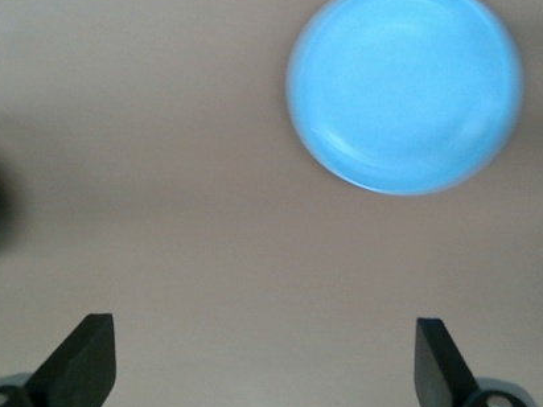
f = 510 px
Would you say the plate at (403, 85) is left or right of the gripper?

right

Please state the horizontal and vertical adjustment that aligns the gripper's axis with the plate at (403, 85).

right 0.107 m, up 0.075 m

